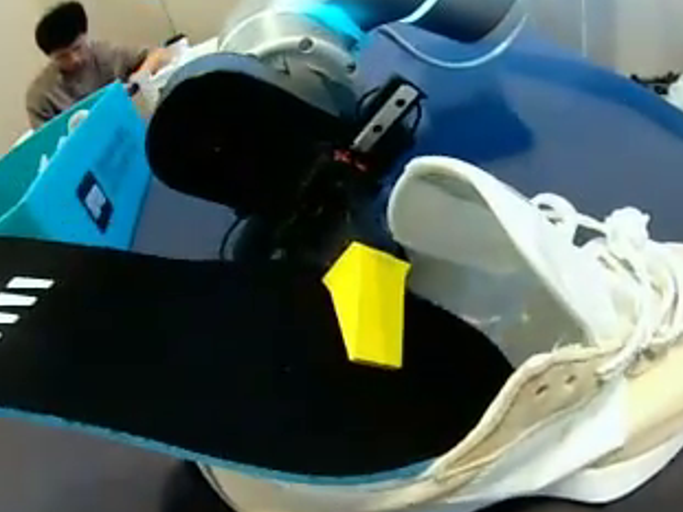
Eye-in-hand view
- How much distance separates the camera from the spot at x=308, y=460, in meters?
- Depth: 0.112 m.
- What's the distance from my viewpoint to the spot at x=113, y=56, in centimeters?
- I'd say 163.5 cm.
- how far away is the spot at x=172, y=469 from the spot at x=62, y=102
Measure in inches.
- The distance is about 74.3 in.
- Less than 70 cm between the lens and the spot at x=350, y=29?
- Yes
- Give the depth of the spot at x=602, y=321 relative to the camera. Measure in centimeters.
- Roughly 13.7 cm from the viewpoint.
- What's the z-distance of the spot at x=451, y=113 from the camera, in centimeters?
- 50.0 cm.
